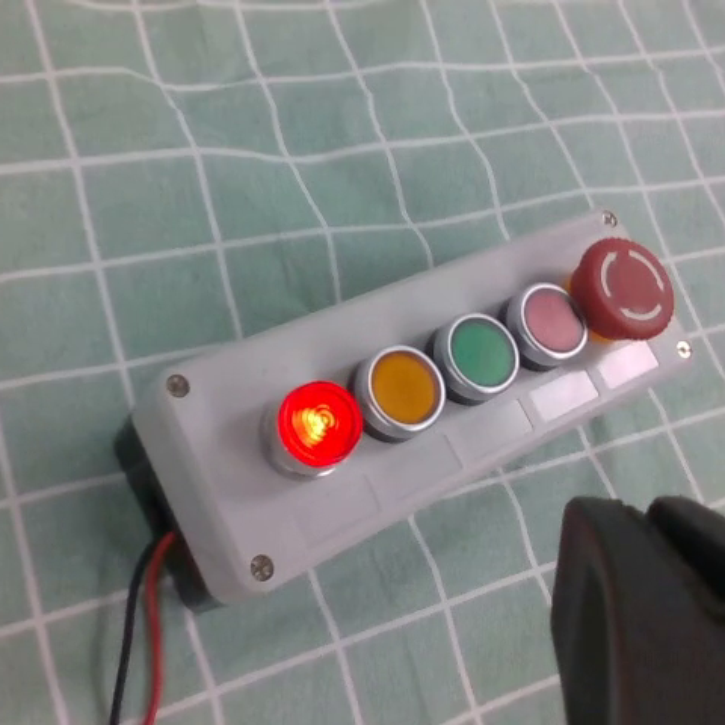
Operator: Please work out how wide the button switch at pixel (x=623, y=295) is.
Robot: Just about 36 millimetres.
